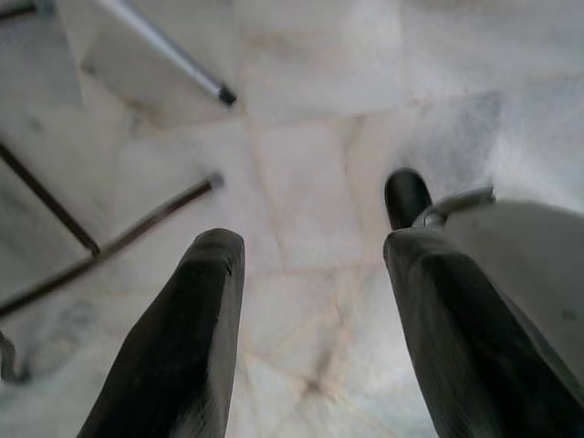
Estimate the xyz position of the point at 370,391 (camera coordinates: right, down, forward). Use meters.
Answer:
(0.135, 0.305, 0.649)

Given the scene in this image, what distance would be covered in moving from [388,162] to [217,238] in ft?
1.80

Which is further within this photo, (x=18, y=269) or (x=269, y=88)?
(x=18, y=269)

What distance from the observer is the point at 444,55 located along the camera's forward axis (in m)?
0.57

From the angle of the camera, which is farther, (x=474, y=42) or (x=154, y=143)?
(x=154, y=143)

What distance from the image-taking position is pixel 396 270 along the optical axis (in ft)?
0.31

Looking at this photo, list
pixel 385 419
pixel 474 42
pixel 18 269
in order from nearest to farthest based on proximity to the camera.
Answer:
pixel 474 42 → pixel 385 419 → pixel 18 269

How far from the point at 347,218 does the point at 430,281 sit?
0.56m

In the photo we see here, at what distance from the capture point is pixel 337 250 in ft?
2.07

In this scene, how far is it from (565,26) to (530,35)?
0.05 meters

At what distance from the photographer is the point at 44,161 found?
2.528 ft

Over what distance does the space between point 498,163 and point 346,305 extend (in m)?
0.34

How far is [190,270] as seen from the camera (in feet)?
0.23

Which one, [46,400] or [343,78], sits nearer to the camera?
[343,78]

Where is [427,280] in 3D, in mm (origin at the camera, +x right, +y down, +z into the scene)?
(26, 12, 72)

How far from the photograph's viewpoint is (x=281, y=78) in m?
0.61

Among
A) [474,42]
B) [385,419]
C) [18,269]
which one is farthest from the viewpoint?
[18,269]

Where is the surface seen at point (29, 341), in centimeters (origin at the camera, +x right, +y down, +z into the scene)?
(-58.1, 27.2, 81.5)

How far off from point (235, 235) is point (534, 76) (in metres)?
0.64

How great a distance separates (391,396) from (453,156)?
1.384ft

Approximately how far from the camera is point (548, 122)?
1.841 feet

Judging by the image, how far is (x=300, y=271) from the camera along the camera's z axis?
2.116 ft

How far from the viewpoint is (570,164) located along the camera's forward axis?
1.855ft
